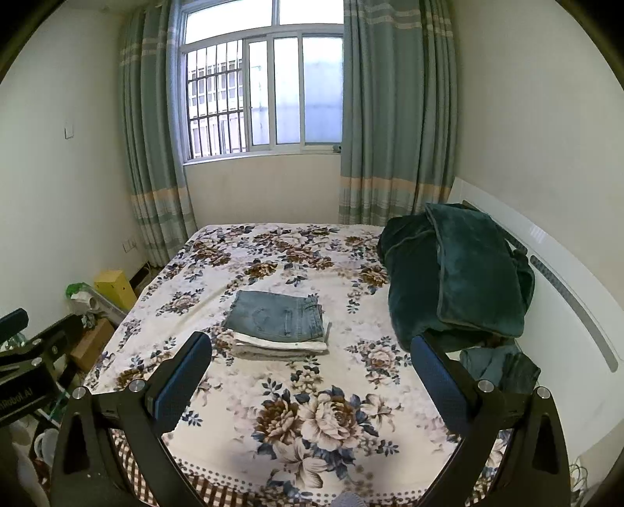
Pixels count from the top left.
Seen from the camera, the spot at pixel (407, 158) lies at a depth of 1.51 meters.
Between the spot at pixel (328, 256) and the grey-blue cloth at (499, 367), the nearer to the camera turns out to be the grey-blue cloth at (499, 367).
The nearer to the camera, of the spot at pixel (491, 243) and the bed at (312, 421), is the bed at (312, 421).
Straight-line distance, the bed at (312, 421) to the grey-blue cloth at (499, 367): 0.70 meters.
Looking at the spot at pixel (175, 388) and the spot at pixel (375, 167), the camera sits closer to the spot at pixel (175, 388).
